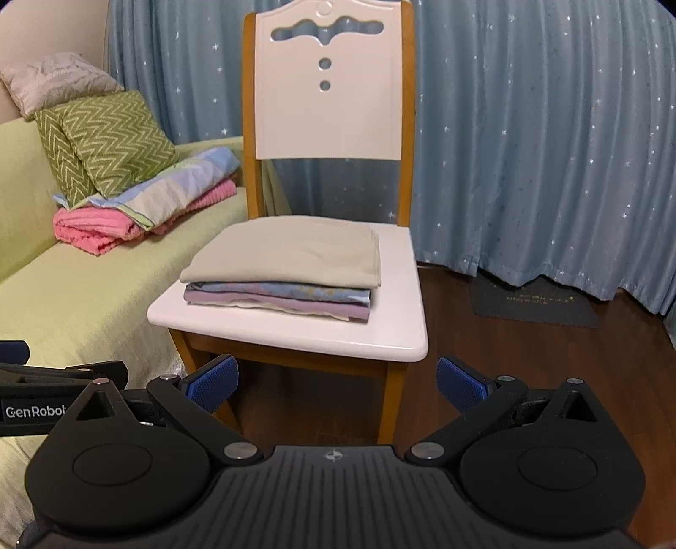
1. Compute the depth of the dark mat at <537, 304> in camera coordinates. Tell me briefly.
It's about 107 cm away.
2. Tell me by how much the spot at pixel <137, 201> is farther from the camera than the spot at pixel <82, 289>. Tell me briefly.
by 13 cm
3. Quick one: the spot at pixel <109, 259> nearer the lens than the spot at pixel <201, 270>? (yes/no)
No.
